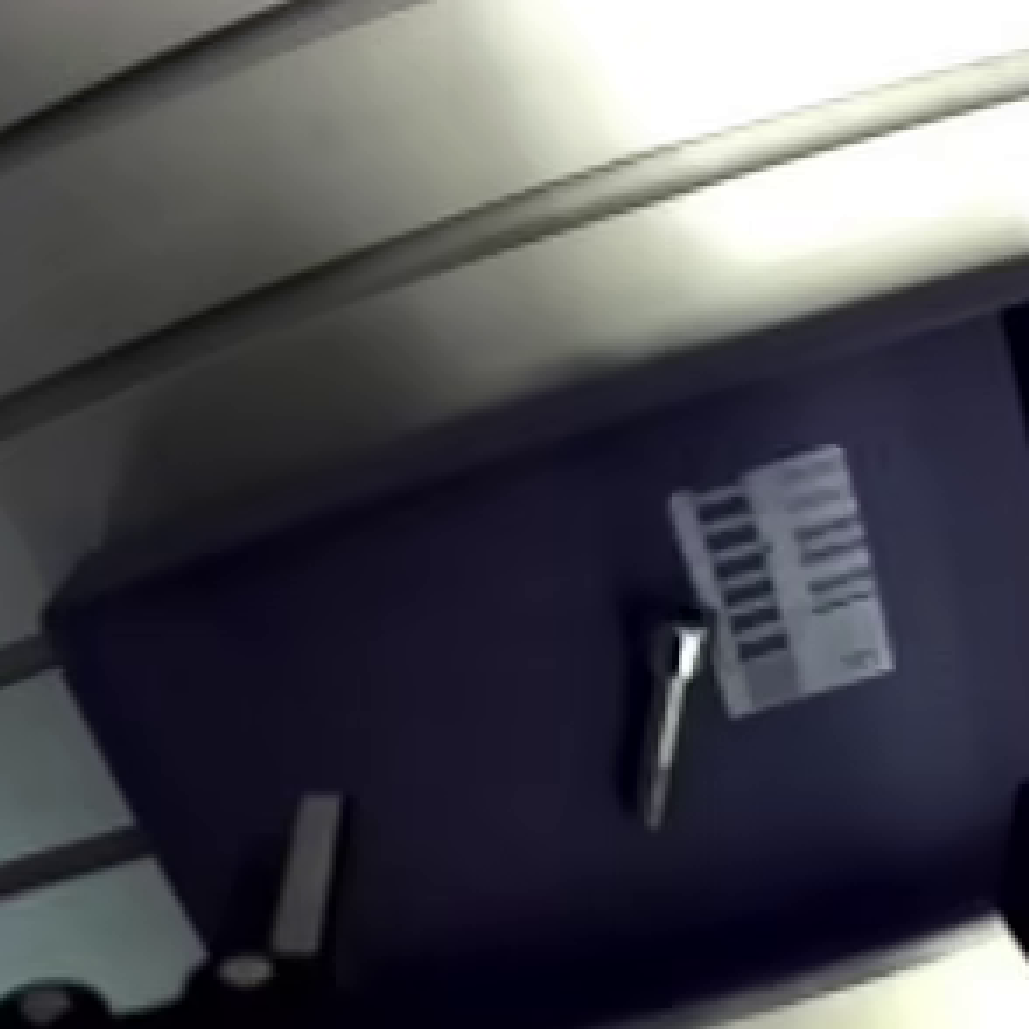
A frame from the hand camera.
Q1. Could a parallel gripper set to 2 in close around the white label at [768, 526]?
A1. Yes.

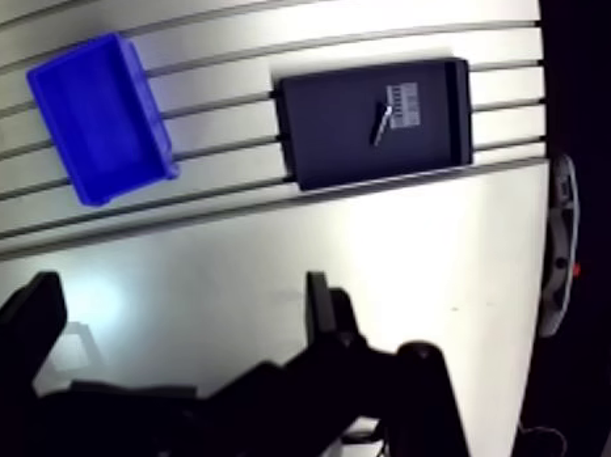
Q2. Could a parallel gripper set to 3 in close around the dark tray at [333, 104]?
A2. No.

